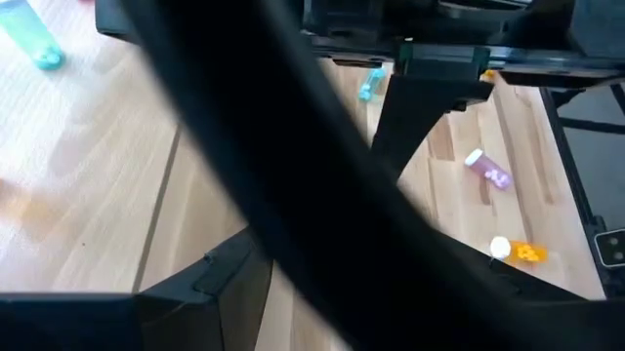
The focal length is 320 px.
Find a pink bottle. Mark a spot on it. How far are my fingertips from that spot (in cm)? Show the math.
Where the fingertips would meet: at (343, 233), depth: about 11.0 cm
Pink bottle: at (479, 162), depth: about 44.9 cm
Ahead = object depth - fingertip depth = 44.9 - 11.0 = 33.9 cm
Right of the fingertips: about 22.5 cm
Down from the fingertips: about -4.1 cm
Straight-line distance = sqrt(ahead^2 + right^2 + down^2) = sqrt(33.9^2 + 22.5^2 + (-4.1)^2) = 40.9 cm
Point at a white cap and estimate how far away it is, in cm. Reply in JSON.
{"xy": [500, 244], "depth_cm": 40.5}
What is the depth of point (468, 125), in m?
0.493
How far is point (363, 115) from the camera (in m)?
0.470
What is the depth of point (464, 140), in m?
0.479
